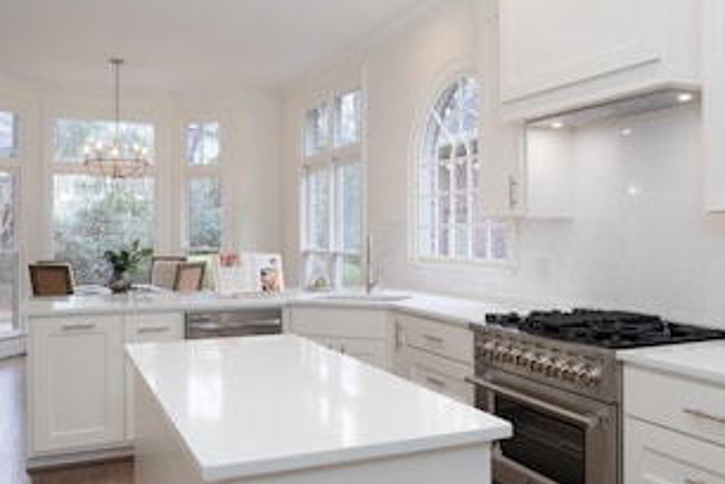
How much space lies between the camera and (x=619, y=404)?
2646mm

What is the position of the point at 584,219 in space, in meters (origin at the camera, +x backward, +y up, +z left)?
(-3.65, 0.12, -1.11)

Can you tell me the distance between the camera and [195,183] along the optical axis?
28.1 feet

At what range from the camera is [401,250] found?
17.9 feet

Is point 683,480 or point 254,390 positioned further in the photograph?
point 683,480

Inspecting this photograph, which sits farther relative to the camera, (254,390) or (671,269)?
(671,269)

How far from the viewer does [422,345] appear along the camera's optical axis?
4.05 meters

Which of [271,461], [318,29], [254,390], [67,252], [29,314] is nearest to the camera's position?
[271,461]

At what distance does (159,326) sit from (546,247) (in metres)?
2.23

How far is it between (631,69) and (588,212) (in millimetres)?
1031

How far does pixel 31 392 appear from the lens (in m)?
4.05

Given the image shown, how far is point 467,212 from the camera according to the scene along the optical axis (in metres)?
4.71

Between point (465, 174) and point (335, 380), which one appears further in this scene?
point (465, 174)

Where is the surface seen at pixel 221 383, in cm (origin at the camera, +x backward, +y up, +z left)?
(-205, -39, 39)

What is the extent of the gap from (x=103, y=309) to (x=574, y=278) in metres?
2.57

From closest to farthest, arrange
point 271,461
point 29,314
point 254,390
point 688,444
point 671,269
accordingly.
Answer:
point 271,461 → point 254,390 → point 688,444 → point 671,269 → point 29,314

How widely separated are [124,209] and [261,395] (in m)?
6.99

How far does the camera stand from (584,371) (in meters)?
2.78

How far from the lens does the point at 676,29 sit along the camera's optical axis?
8.48 feet

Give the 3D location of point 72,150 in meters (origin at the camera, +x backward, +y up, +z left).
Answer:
(-8.16, 1.02, 3.22)

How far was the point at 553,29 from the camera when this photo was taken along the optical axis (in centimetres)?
310

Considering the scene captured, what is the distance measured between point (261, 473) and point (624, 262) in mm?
2494

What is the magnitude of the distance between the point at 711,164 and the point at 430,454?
163cm
